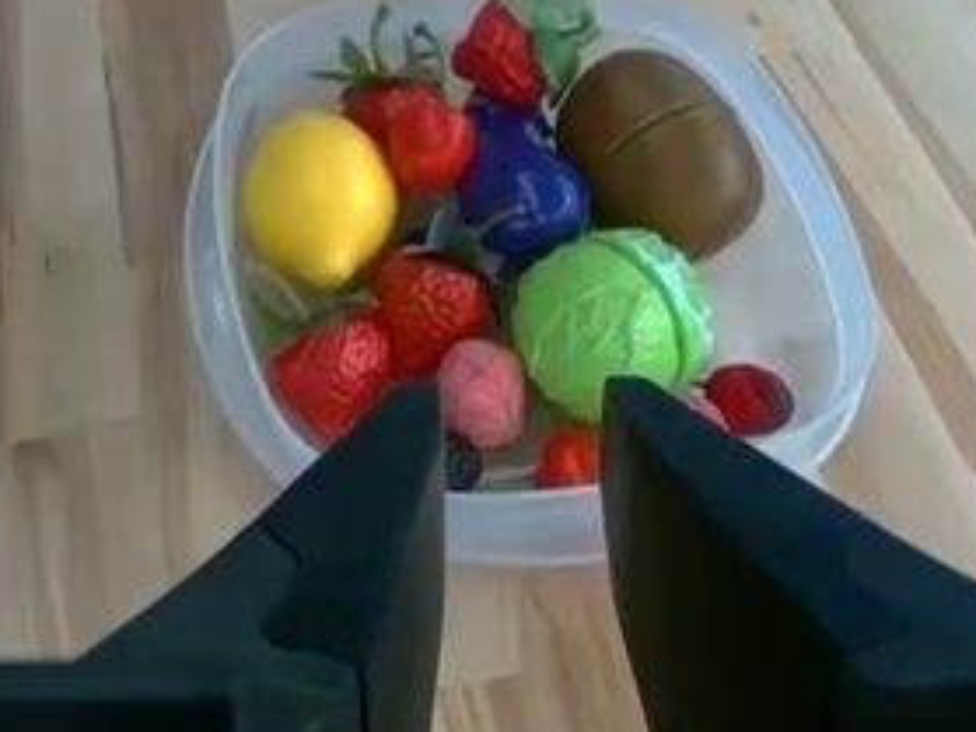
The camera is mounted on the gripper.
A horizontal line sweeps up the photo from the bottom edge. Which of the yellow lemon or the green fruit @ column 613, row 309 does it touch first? The green fruit
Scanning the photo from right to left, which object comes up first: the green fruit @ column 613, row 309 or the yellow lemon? The green fruit
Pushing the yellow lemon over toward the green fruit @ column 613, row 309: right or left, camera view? Right
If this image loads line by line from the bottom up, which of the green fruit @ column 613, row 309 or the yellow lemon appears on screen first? The green fruit
